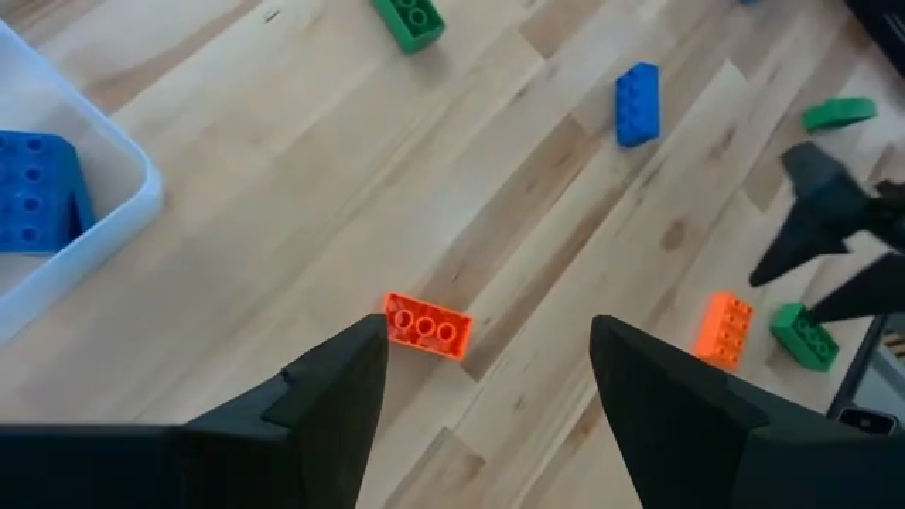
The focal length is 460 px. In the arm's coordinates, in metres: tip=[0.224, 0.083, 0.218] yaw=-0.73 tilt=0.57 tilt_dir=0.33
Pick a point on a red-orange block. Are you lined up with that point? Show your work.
Red-orange block: at (429, 327)
Spot straight below the gripper: (372, 329)
Error right in the image ≈ 0.038 m
Error up in the image ≈ 0.001 m
Image right, in the arm's axes = (cos(yaw), sin(yaw)) = (cos(-0.73), sin(-0.73)) = (0.745, -0.667)
Image up, in the arm's axes = (-sin(yaw), cos(yaw)) = (0.667, 0.745)
Move = error right × image right + error up × image up = 0.038 × (0.745, -0.667) + 0.001 × (0.667, 0.745) = (0.029, -0.025) m
Goal = tip + move = (0.224, 0.083) + (0.029, -0.025) = (0.253, 0.058) m
Distance to move = √(0.029² + (-0.025)²) = 0.038 m
Lined up (within 0.02 m)? 0.038 ≥ 0.02, so no
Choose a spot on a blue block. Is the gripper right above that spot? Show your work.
Blue block: at (639, 82)
Spot straight below the gripper: (372, 329)
Error right in the image ≈ 0.219 m
Error up in the image ≈ 0.210 m
Image right, in the arm's axes = (cos(yaw), sin(yaw)) = (cos(-0.73), sin(-0.73)) = (0.745, -0.667)
Image up, in the arm's axes = (-sin(yaw), cos(yaw)) = (0.667, 0.745)
Move = error right × image right + error up × image up = 0.219 × (0.745, -0.667) + 0.210 × (0.667, 0.745) = (0.303, 0.010) m
Goal = tip + move = (0.224, 0.083) + (0.303, 0.010) = (0.527, 0.093) m
Distance to move = √(0.303² + 0.010²) = 0.303 m
Lined up (within 0.02 m)? 0.303 ≥ 0.02, so no
